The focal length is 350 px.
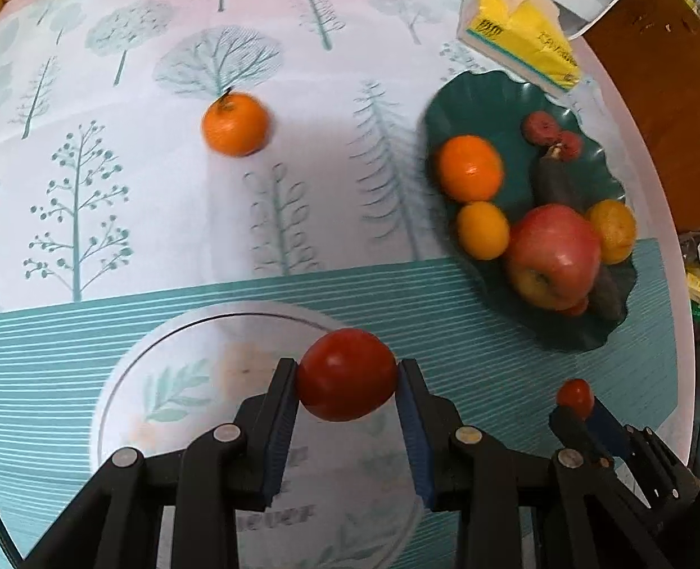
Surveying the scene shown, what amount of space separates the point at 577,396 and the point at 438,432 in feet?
0.495

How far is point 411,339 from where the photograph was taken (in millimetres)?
201

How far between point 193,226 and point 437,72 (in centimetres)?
23.8

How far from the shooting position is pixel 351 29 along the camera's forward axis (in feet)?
0.794

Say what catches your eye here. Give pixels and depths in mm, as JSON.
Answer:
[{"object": "white leaf-print plate", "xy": [141, 396], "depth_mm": 155}, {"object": "yellow tissue pack", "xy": [519, 35], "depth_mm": 244}, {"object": "red tomato", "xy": [344, 384], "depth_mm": 103}]

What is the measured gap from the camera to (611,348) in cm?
25.2

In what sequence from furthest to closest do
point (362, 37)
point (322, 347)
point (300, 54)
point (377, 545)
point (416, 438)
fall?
point (362, 37)
point (300, 54)
point (377, 545)
point (322, 347)
point (416, 438)

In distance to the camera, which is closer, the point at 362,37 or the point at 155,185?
the point at 155,185

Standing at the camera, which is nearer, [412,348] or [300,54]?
[412,348]

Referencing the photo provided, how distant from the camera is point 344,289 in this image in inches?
7.72

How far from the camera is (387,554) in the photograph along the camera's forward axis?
0.170 meters

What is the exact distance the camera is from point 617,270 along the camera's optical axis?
0.247 m

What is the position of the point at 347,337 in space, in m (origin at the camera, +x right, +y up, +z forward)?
(-0.001, -0.017, 0.111)

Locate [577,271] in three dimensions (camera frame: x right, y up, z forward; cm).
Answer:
(13.4, 0.7, 17.2)

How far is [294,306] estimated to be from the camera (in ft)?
0.613

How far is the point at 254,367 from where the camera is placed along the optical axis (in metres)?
0.175

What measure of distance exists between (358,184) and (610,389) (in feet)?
0.944

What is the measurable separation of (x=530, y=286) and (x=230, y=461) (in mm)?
191
